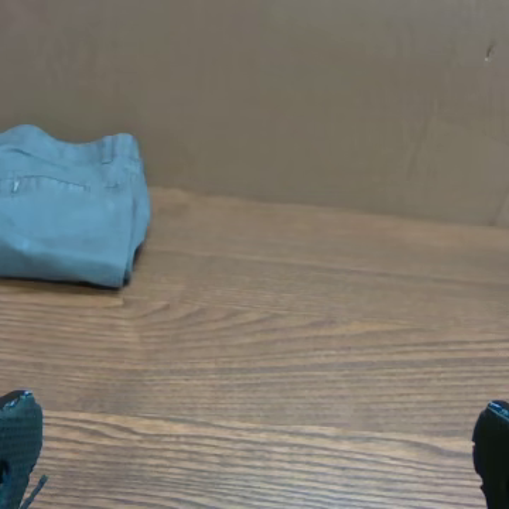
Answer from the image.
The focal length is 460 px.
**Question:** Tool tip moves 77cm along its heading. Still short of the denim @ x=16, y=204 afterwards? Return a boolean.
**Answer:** false

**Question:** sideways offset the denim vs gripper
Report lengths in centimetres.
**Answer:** I'd say 22.8cm to the left.

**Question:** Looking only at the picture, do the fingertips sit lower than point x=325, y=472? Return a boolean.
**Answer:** False.

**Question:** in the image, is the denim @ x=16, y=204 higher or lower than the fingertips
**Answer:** In the image, the denim @ x=16, y=204 appears higher than the fingertips.

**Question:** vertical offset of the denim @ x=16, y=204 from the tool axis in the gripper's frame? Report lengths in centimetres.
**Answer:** Move the gripper 7.1cm down.

